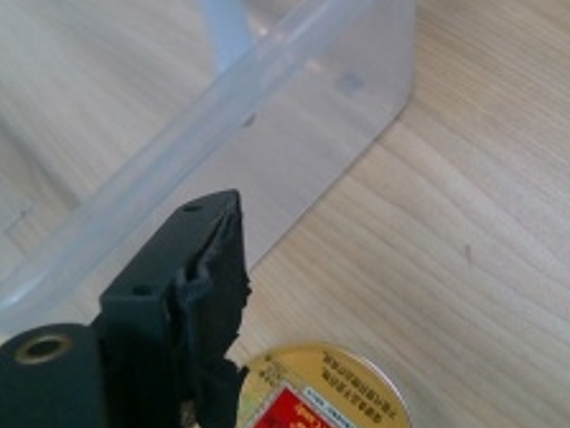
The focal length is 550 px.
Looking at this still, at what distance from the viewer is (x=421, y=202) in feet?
0.72

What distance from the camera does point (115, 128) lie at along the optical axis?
25.8cm

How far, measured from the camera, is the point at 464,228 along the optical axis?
212 mm

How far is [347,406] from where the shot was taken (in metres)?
0.17

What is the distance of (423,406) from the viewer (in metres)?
0.19

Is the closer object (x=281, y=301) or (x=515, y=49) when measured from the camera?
(x=281, y=301)

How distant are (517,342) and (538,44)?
0.441 ft

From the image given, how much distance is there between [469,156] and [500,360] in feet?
0.27

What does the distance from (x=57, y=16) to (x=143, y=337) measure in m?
0.26

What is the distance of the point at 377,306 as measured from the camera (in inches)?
8.15

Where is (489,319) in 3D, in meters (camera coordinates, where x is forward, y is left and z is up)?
(0.198, -0.076, -0.039)

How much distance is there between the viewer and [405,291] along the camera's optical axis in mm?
207

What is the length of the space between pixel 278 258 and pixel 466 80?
11.4 centimetres

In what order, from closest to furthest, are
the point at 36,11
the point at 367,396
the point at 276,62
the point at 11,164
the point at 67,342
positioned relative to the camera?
the point at 67,342, the point at 276,62, the point at 367,396, the point at 11,164, the point at 36,11

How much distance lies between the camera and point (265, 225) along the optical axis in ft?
0.74

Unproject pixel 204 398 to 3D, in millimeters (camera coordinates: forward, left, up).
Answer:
(80, 11, -25)

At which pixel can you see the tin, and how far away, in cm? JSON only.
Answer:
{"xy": [304, 421], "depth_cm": 17.6}
